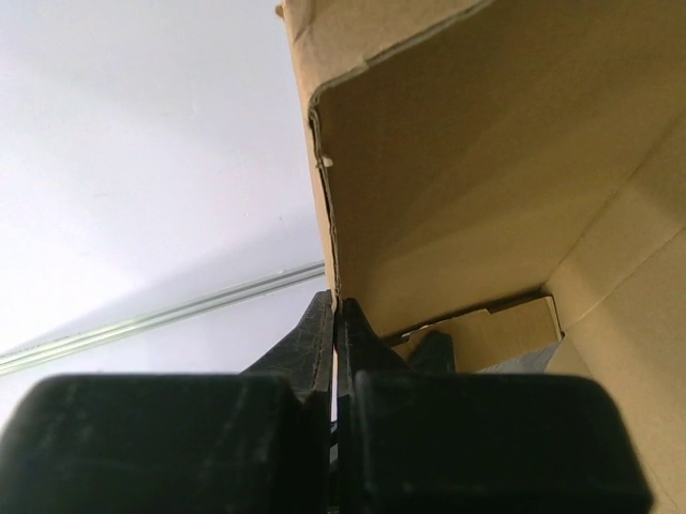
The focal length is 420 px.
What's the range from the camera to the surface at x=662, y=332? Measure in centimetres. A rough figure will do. Roughly 17cm.
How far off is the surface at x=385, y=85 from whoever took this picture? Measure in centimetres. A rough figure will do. Roughly 9cm.
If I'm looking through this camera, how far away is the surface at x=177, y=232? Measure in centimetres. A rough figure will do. Roughly 76cm.
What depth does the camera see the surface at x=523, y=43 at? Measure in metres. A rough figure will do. Roughly 0.09m.
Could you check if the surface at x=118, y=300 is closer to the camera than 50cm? No.
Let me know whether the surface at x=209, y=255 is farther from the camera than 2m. No.
